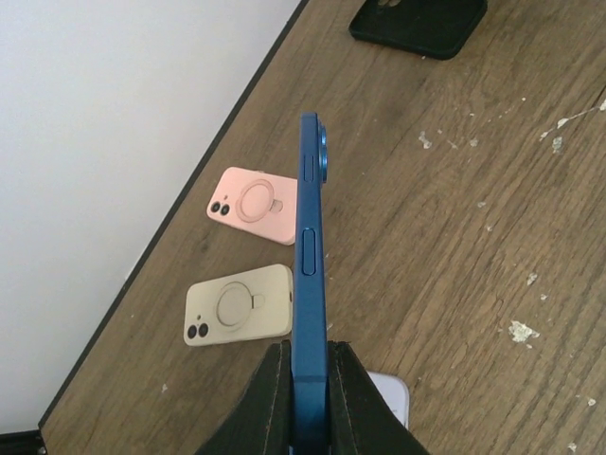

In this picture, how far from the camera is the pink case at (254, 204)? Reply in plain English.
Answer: The camera is 45.5 cm from the pink case at (254, 204).
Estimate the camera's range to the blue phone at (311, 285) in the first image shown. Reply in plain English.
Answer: 9.1 cm from the camera.
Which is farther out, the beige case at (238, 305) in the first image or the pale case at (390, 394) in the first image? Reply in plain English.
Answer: Probably the beige case.
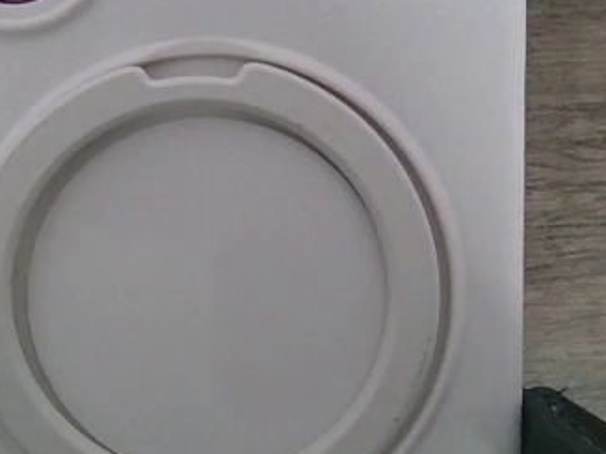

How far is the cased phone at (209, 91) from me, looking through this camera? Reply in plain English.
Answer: 7.8 cm or so.
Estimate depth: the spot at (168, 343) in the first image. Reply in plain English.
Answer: The spot at (168, 343) in the first image sits about 47.3 cm away.
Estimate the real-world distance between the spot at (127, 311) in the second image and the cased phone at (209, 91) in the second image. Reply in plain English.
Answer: Estimated: 2.6 cm.
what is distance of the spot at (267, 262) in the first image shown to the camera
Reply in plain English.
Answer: 43.2 cm.
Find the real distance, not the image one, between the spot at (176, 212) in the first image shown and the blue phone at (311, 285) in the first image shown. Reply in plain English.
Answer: It comes to 49.5 cm.
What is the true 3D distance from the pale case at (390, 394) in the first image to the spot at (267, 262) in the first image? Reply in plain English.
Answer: About 19.7 cm apart.
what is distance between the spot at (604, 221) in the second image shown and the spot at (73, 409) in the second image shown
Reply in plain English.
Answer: About 7.2 cm apart.
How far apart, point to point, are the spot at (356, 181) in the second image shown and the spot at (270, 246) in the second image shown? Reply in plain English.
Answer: 1.2 cm or so.
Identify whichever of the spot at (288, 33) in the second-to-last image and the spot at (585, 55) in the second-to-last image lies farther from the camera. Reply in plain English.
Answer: Farther: the spot at (288, 33) in the second-to-last image
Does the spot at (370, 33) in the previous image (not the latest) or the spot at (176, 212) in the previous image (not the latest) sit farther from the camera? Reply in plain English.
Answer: The spot at (176, 212) in the previous image (not the latest) is farther.
